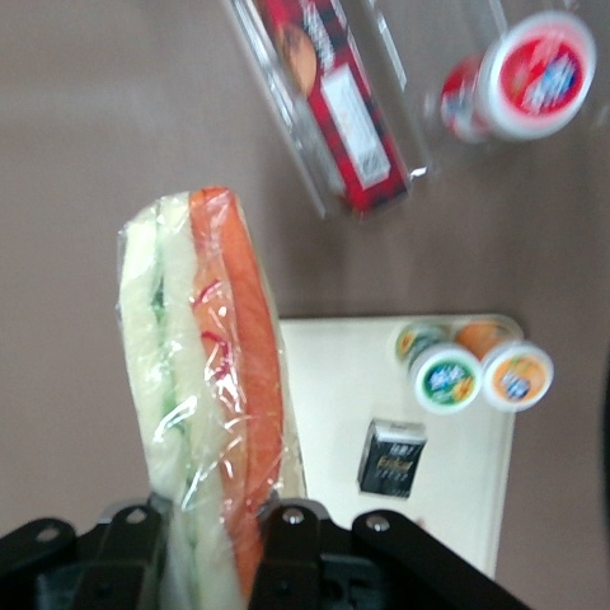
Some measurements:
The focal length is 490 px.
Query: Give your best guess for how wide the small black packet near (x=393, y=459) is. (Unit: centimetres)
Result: 6 centimetres.
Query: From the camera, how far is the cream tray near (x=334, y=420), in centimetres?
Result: 51 centimetres.
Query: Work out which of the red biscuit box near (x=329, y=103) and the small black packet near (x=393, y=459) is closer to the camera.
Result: The red biscuit box.
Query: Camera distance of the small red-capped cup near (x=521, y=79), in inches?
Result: 10 inches.
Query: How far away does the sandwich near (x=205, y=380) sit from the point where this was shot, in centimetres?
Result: 14 centimetres.
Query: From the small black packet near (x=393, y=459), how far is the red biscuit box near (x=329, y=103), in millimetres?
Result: 343 millimetres.
